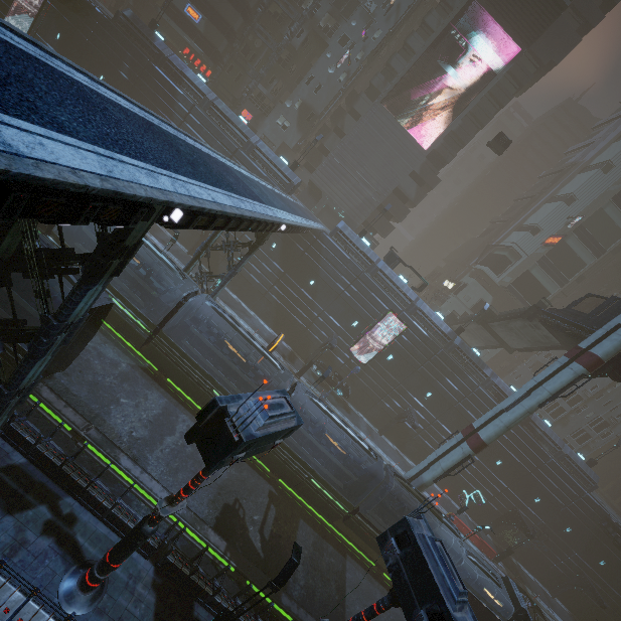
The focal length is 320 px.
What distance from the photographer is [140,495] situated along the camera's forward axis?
14678 millimetres

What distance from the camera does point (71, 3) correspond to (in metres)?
30.1

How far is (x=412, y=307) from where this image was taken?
114 ft

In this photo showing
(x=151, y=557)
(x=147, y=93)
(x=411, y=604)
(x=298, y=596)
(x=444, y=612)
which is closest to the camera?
(x=444, y=612)

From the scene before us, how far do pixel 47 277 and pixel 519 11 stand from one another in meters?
51.4

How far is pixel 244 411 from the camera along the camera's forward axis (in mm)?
7513

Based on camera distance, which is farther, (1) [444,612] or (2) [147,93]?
(2) [147,93]

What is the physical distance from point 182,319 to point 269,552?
1436 cm

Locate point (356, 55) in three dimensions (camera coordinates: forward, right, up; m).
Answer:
(40.67, 5.84, 32.07)

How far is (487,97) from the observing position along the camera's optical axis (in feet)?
136

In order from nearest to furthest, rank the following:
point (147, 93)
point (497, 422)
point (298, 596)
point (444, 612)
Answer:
point (444, 612) < point (298, 596) < point (497, 422) < point (147, 93)

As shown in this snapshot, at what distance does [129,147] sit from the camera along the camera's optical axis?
6.15m

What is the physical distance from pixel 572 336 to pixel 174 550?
29929 mm

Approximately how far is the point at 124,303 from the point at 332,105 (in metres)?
37.9

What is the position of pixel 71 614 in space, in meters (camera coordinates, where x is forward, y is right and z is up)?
(8.97, -6.63, -8.45)

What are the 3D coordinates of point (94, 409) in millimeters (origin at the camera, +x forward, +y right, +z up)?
(16313, -10916, -4978)

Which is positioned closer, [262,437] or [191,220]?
[262,437]

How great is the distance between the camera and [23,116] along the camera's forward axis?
13.1ft

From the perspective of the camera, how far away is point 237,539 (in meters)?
16.7

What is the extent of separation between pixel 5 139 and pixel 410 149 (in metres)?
44.8

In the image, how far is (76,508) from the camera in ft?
39.0

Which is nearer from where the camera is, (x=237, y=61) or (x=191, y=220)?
(x=191, y=220)

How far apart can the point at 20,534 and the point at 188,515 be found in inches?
250
